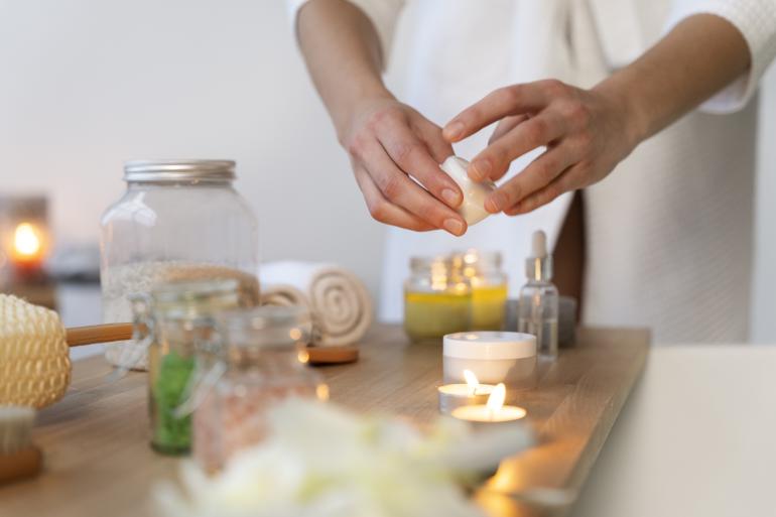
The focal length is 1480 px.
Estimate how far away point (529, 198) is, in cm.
111.0
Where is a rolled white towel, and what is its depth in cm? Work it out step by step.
Position in the image: (322, 298)
Edge pixels: (265, 263), (368, 328)
Span in pixels = sqrt((368 - 265)**2 + (328 - 263)**2) = 122 px
Real span ~ 10.3 cm
Distance from the camera = focal length * real span / span in pixels = 1480 * 10.3 / 122 = 125.0 cm
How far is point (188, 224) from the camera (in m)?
1.11
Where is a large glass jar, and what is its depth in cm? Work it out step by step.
Position in the image: (173, 235)
Edge pixels: (103, 303), (234, 176)
Span in pixels = sqrt((234 - 103)**2 + (303 - 176)**2) = 182 px
Real span ~ 13.7 cm
Distance from the camera = focal length * real span / span in pixels = 1480 * 13.7 / 182 = 111.4 cm
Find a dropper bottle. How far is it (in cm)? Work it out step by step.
Position in the image: (539, 298)
Edge pixels: (537, 231), (542, 355)
Span in pixels = sqrt((542 - 537)**2 + (355 - 231)**2) = 124 px
Real span ~ 9.7 cm
Distance from the camera = focal length * real span / span in pixels = 1480 * 9.7 / 124 = 115.8 cm
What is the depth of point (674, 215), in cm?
157.2
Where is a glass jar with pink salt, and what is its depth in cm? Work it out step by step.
Position in the image: (251, 379)
Edge pixels: (201, 464), (293, 306)
Span in pixels = sqrt((293 - 201)**2 + (464 - 306)**2) = 183 px
Real span ~ 9.8 cm
Distance from the camera = focal length * real span / span in pixels = 1480 * 9.8 / 183 = 79.3 cm
